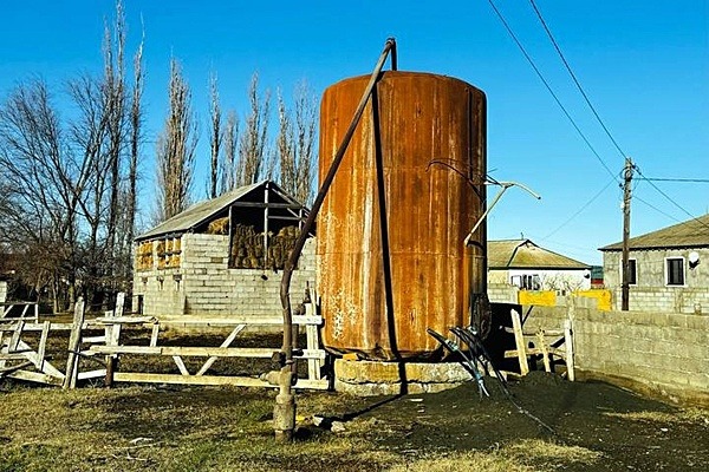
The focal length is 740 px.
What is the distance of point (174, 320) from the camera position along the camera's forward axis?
1225cm

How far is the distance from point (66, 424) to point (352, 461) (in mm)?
3929

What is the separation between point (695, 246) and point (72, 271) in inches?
1224

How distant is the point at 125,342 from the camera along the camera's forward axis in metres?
21.3

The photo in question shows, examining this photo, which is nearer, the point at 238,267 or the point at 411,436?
the point at 411,436

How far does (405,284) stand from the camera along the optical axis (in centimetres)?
1134

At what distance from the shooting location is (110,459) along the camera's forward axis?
729 cm

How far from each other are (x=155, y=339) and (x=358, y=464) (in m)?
6.79

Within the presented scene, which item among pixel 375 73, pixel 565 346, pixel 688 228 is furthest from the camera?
pixel 688 228

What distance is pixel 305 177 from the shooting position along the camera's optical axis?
158ft

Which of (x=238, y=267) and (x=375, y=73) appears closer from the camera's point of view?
(x=375, y=73)

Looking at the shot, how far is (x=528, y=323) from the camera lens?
15.3m

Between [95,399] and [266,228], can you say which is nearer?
[95,399]

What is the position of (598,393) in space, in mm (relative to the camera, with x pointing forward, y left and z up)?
(10617, -3501, -2263)

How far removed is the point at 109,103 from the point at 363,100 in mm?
35956

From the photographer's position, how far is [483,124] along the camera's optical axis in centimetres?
1246

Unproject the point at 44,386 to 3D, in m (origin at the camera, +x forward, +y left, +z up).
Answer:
(12.16, 5.10, -2.48)

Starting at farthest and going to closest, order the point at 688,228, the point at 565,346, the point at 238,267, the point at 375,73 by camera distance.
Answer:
the point at 688,228
the point at 238,267
the point at 565,346
the point at 375,73

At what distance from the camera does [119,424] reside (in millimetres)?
9078

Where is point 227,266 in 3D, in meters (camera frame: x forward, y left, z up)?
(27.53, 4.73, -1.12)

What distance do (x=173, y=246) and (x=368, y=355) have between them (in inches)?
731

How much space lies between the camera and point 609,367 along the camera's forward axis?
12.1 m

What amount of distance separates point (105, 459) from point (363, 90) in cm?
700
